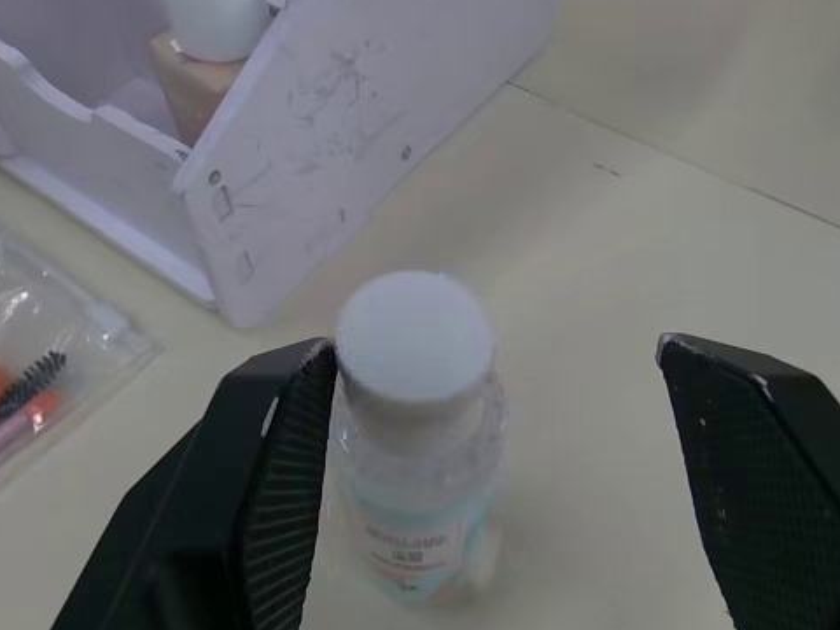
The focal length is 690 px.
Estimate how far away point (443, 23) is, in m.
0.223
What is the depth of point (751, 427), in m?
0.077
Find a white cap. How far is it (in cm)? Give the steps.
Position in the image: (413, 338)
Edges: (415, 272), (415, 443)
Apparent size = 443 - 272 = 171 px
Real size ~ 2.4 cm
Depth = focal length * real size / apparent size = 690 * 2.4 / 171 = 9.7 cm
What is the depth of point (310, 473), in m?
0.094
